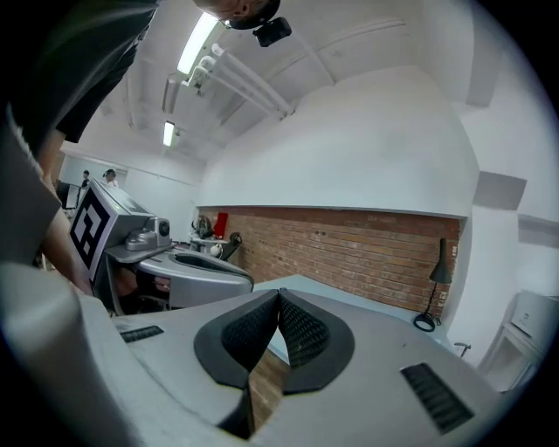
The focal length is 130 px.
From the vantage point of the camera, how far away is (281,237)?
4.850 ft

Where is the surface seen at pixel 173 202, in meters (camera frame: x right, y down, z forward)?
(-3.388, -0.759, 3.506)

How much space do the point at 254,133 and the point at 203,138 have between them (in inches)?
69.28

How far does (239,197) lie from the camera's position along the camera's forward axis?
1986 millimetres

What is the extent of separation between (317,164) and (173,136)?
3445mm

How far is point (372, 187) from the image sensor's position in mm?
801

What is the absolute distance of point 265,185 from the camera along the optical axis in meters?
1.599

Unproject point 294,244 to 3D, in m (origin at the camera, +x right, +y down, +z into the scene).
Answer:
(0.153, 0.187, 1.349)

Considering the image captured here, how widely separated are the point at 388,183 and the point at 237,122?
273.7 centimetres

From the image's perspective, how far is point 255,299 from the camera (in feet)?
0.292

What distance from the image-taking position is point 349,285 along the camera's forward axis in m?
0.932

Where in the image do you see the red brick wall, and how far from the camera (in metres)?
[349, 249], 0.981 metres

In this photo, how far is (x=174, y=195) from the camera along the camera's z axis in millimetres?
3506

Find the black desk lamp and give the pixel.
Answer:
(434, 289)

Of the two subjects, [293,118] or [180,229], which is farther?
[180,229]

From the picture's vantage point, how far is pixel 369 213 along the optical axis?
0.915 meters

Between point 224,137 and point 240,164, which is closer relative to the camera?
point 240,164

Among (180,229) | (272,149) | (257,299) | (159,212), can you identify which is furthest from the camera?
(180,229)

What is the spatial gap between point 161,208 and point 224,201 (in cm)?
279.3
